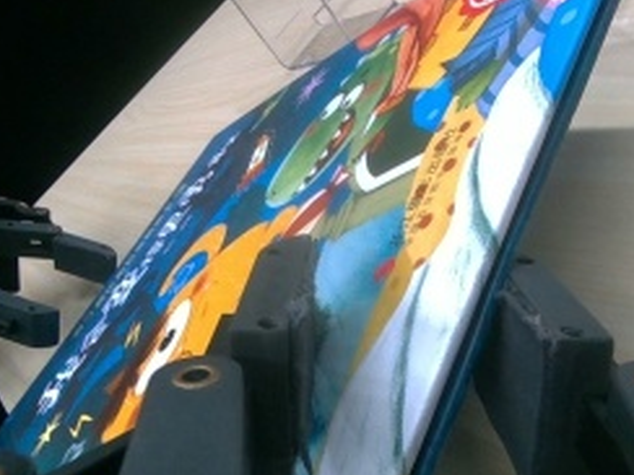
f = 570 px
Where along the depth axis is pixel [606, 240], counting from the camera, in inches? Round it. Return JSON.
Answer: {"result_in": 6}
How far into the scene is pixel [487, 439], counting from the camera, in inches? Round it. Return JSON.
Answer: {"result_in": 6}
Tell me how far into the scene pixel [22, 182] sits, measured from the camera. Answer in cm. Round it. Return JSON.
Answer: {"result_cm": 129}
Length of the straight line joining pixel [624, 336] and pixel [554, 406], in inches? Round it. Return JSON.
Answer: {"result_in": 4}
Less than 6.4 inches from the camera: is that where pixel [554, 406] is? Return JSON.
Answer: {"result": true}
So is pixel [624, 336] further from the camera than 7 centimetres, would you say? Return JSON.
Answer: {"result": true}
